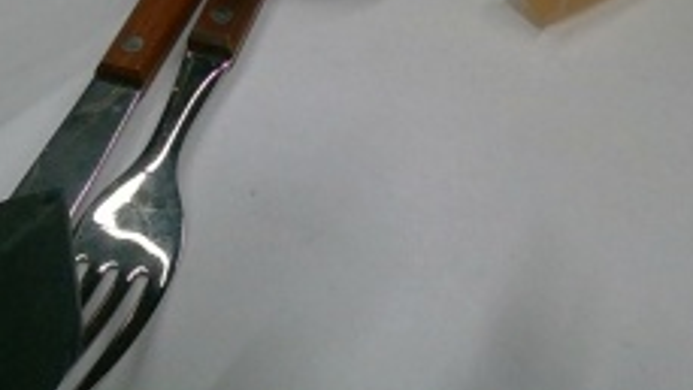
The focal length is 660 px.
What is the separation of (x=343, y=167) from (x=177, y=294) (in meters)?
0.05

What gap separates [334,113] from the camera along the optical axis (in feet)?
0.58

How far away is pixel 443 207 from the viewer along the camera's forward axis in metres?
0.16

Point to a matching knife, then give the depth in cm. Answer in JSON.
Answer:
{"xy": [152, 34], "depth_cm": 17.2}

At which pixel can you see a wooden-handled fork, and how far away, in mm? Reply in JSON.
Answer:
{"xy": [137, 231], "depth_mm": 145}

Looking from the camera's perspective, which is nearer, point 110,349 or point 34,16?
point 110,349

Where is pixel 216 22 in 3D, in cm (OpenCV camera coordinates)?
(-3.6, -4.7, 17.8)

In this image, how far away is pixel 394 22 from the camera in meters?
0.20

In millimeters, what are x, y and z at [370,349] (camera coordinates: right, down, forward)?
(5, 32, 138)

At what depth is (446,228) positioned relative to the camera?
0.521ft

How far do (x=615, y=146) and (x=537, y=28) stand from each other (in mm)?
50

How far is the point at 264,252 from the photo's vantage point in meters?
0.15

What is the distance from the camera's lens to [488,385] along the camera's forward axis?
0.14 meters

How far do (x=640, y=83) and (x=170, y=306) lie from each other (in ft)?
0.50

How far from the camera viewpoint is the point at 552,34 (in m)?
0.21

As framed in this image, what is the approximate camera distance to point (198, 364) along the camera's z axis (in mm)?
131

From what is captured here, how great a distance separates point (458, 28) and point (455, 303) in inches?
3.75

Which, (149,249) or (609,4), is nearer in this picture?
(149,249)

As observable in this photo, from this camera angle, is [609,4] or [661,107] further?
[609,4]
